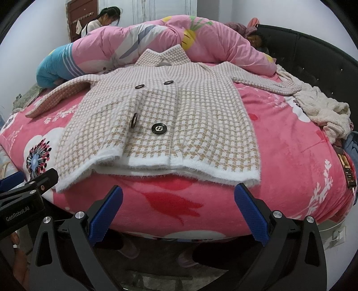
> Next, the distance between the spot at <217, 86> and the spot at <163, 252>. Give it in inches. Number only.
25.7
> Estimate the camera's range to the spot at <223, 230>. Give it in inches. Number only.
6.7
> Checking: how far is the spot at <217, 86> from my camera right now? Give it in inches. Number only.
13.4
